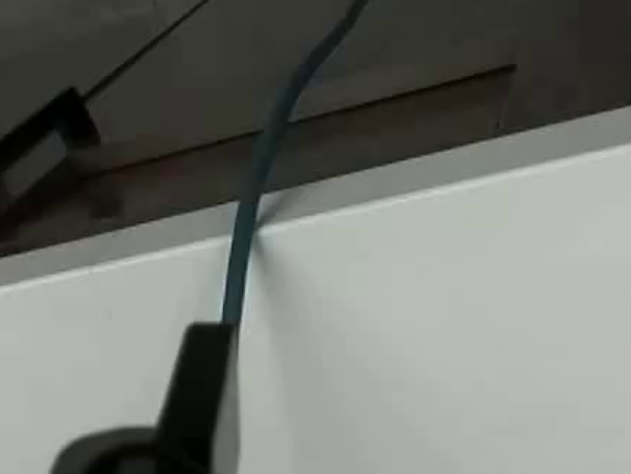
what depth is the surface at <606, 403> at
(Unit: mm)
around 456mm
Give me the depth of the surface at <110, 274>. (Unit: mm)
around 496mm
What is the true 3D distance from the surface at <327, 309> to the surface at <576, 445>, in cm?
around 12.5cm
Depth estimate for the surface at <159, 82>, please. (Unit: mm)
around 902mm
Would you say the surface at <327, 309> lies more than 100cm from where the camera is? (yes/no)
no
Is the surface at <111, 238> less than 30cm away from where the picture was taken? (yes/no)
no
